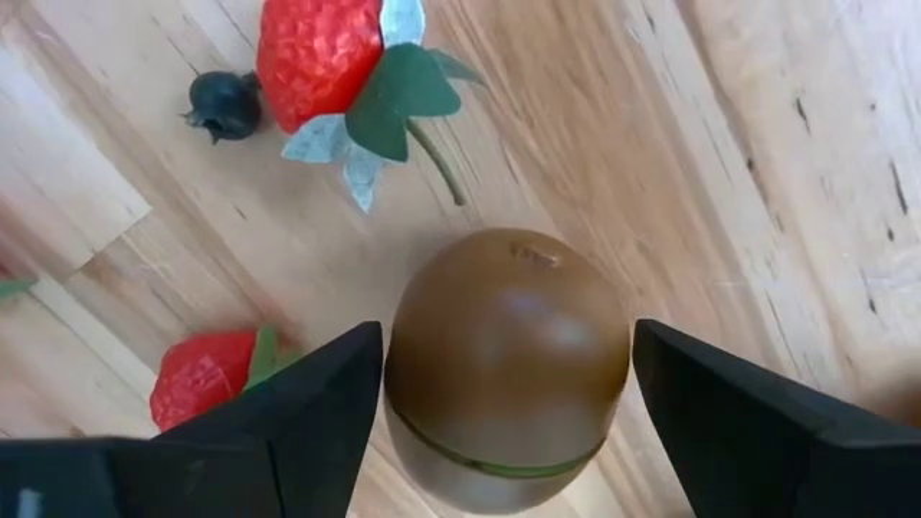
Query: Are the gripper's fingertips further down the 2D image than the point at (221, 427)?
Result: No.
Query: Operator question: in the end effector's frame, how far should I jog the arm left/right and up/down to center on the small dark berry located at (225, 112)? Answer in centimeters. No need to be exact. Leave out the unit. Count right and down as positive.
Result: (-6, -5)
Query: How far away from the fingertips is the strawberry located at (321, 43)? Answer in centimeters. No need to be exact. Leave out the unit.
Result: 7
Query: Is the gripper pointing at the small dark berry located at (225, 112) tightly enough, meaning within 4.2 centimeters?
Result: No.
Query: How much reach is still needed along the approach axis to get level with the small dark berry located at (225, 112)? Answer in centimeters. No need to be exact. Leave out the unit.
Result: 1
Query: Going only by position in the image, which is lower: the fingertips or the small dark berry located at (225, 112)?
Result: The fingertips.
